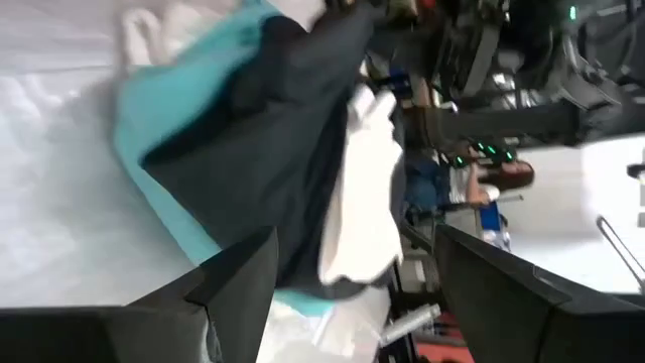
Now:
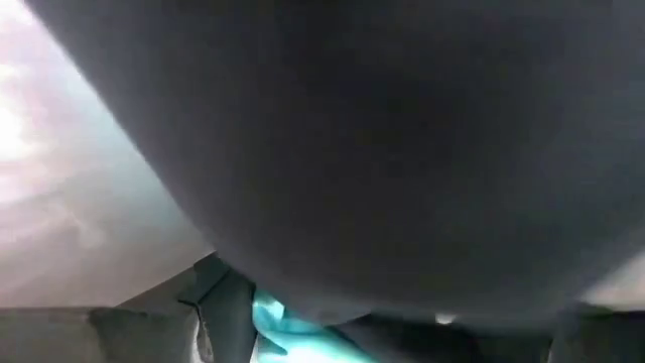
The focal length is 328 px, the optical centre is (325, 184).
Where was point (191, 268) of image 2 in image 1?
on the gripper
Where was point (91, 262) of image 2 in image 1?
[68, 222]
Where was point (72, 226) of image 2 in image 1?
[60, 204]
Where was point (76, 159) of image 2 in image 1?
[61, 173]
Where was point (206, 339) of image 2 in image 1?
on the gripper
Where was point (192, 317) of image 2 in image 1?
on the gripper
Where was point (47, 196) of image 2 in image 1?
[49, 190]
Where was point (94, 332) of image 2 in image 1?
on the gripper
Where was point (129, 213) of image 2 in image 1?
[86, 199]
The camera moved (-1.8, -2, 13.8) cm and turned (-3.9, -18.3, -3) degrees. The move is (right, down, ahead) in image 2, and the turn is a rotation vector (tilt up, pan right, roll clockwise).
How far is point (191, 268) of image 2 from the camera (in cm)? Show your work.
In image 1: it moves with the camera, so can't triangulate
Depth by eye ≈ 7.4 cm
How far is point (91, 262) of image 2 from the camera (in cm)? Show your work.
In image 1: (68, 222)
Lens distortion: small
Corrected for the turn = (68, 222) rotated by (3.9, 18.3, 3) degrees = (207, 186)
Shift in x = 207 - 91 = 116 px
Pixels from centre = 207 - 325 = -118 px
Depth = (focal length × move right - pixels from centre × move ahead) / shift = (328 × (-1.8) - (-118) × 13.8) / 116 = (-590.4 - (-1628.4)) / 116 = 1038 / 116 = 8.9 cm
